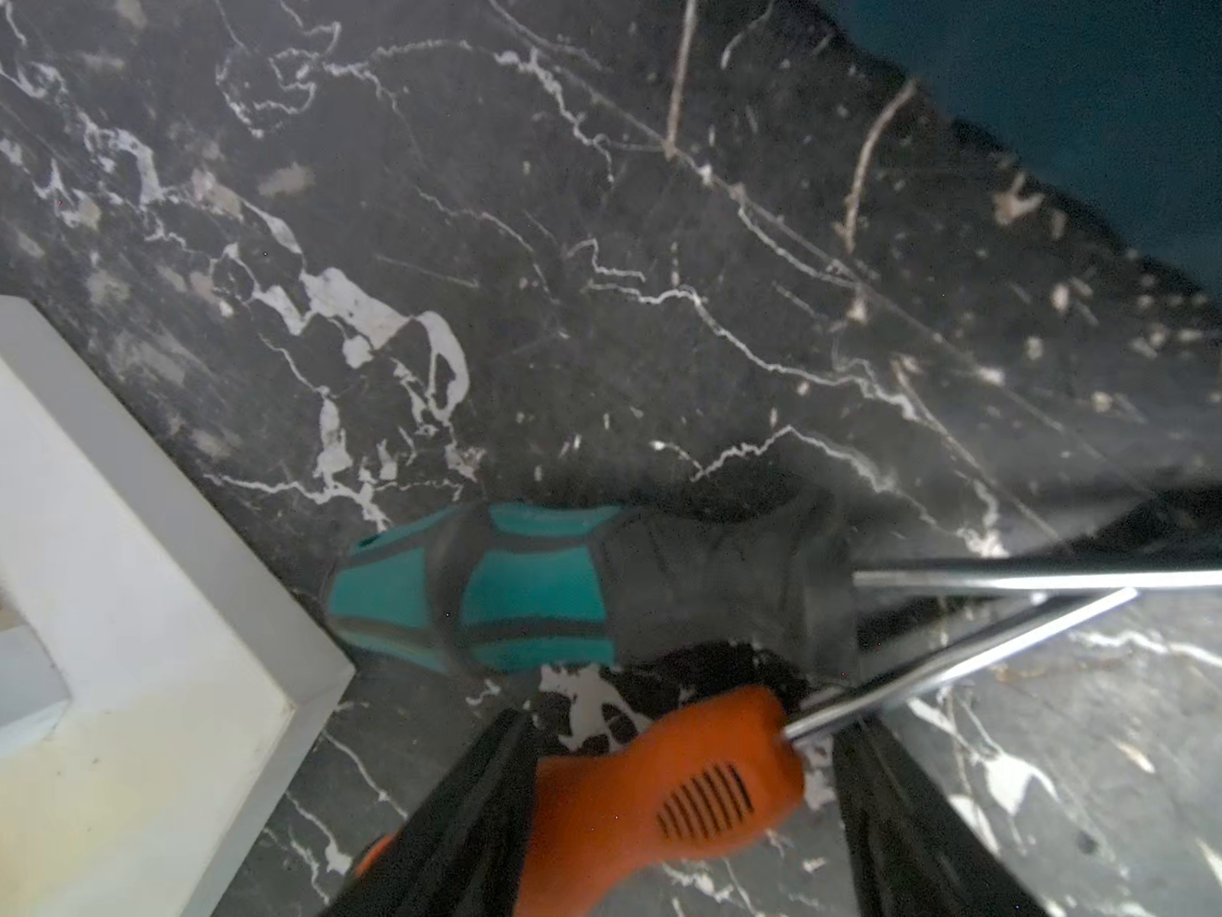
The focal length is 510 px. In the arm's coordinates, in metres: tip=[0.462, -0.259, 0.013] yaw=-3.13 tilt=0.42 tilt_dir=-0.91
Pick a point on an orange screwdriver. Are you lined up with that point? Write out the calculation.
Orange screwdriver: at (668, 795)
Spot straight below the gripper: (688, 739)
Error right in the image ≈ 0.002 m
Error up in the image ≈ 0.003 m
Image right, in the arm's axes = (cos(yaw), sin(yaw)) = (cos(-3.13), sin(-3.13)) = (-1.000, -0.012)
Image up, in the arm's axes = (-sin(yaw), cos(yaw)) = (0.012, -1.000)
Move = error right × image right + error up × image up = 0.002 × (-1.000, -0.012) + 0.003 × (0.012, -1.000) = (-0.002, -0.003) m
Target = tip + move = (0.462, -0.259) + (-0.002, -0.003) = (0.460, -0.262) m
Length of the move = √((-0.002)² + (-0.003)²) = 0.004 m
Lined up (within 0.02 m)? 0.004 < 0.02, so yes
